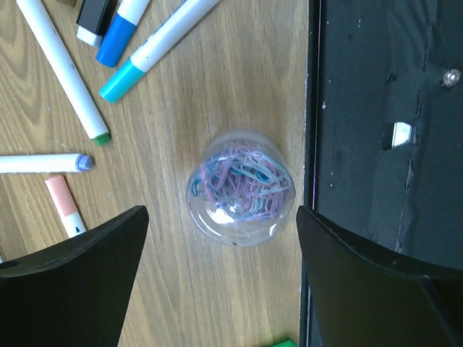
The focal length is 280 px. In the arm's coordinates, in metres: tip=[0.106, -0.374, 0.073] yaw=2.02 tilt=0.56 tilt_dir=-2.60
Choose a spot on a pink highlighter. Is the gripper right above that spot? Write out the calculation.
Pink highlighter: at (56, 184)
Spot straight below the gripper: (222, 207)
Error right in the image ≈ -0.127 m
Error up in the image ≈ -0.005 m, after correcting for the viewing angle (in raw pixels, the point is above the landing spot)
Image right, in the arm's axes = (cos(yaw), sin(yaw)) = (cos(2.02), sin(2.02)) = (-0.434, 0.901)
Image up, in the arm's axes = (-sin(yaw), cos(yaw)) = (-0.901, -0.434)
Move = error right × image right + error up × image up = -0.127 × (-0.434, 0.901) + (-0.005) × (-0.901, -0.434) = (0.060, -0.112) m
New position = tip + move = (0.106, -0.374) + (0.060, -0.112) = (0.166, -0.486) m
Length of the move = √(0.060² + (-0.112)²) = 0.127 m
Lined up (within 0.02 m)? 0.127 ≥ 0.02, so no
